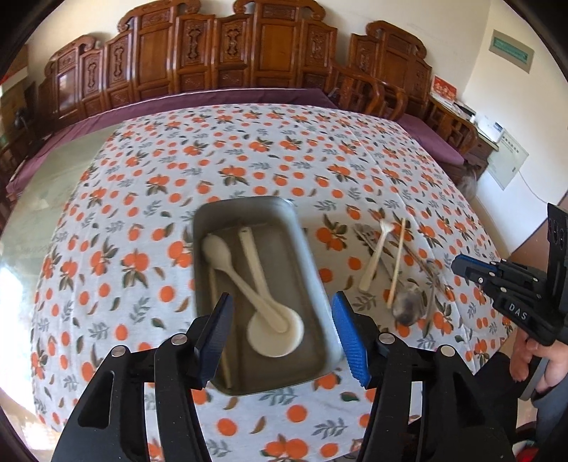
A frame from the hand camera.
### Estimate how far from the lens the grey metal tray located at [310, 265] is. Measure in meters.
0.225 meters

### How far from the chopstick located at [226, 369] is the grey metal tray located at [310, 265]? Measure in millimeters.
141 millimeters

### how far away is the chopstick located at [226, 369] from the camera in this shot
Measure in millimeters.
190 millimeters

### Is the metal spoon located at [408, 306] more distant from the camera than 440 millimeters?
no

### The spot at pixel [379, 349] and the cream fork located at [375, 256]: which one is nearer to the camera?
the spot at pixel [379, 349]

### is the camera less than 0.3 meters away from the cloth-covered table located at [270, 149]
no

